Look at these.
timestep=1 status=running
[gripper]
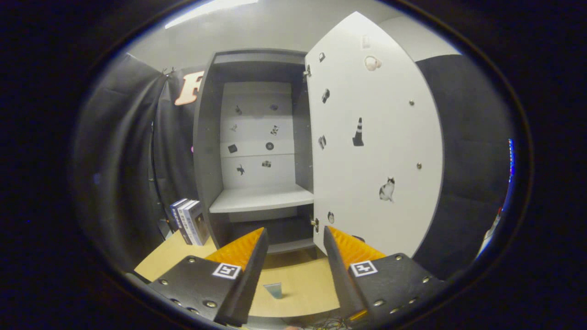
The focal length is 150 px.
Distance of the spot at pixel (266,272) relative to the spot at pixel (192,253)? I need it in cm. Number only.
20.5
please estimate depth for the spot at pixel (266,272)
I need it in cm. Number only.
23.7
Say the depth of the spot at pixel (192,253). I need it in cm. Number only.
25.3
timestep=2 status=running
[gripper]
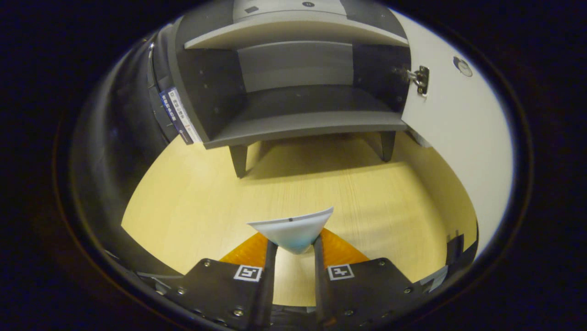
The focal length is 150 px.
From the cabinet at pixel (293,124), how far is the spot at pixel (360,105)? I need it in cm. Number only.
12.1
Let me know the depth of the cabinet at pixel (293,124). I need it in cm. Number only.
17.4
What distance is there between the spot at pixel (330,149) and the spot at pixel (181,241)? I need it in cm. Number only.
35.0
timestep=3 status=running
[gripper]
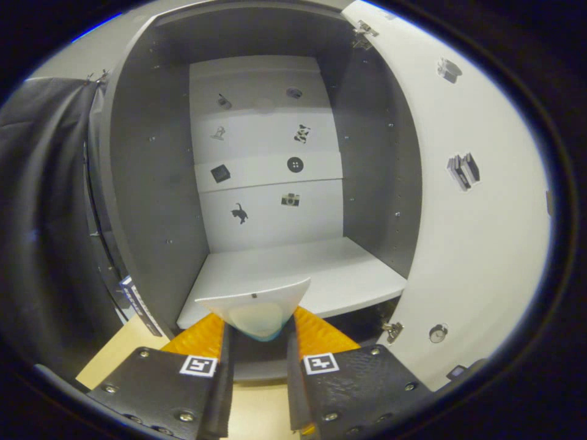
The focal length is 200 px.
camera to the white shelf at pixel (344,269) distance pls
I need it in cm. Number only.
36.1
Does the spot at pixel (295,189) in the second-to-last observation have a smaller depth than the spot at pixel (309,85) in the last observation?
yes
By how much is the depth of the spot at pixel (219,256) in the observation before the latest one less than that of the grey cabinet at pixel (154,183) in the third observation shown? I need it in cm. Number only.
4.9
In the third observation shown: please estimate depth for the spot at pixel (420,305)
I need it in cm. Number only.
23.2
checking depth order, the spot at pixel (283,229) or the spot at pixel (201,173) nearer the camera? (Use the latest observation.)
spot at pixel (201,173)
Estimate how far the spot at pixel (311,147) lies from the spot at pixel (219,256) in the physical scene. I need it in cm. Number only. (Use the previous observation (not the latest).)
27.8
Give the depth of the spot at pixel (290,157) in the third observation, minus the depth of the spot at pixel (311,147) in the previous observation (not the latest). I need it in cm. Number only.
15.7
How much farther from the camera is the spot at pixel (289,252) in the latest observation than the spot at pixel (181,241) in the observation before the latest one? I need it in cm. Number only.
28.5
